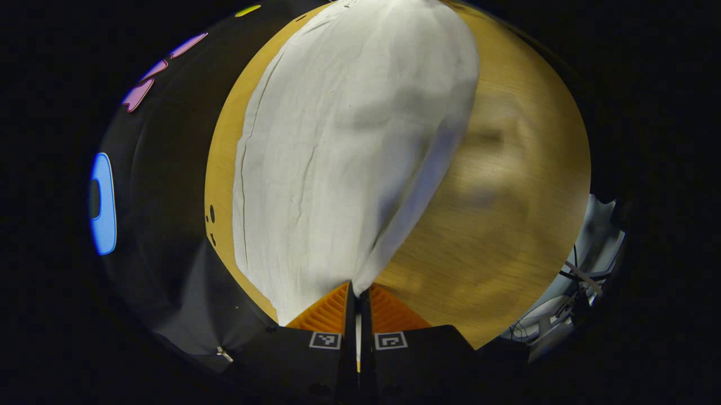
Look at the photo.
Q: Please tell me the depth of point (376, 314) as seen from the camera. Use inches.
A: 3.5in
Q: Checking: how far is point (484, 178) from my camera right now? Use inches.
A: 3.5in
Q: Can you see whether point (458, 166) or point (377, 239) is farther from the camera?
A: point (377, 239)
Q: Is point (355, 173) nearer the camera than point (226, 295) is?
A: yes
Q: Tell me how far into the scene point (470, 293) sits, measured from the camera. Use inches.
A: 3.7in
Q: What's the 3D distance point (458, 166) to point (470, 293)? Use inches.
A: 3.9in
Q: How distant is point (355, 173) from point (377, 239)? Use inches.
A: 2.4in
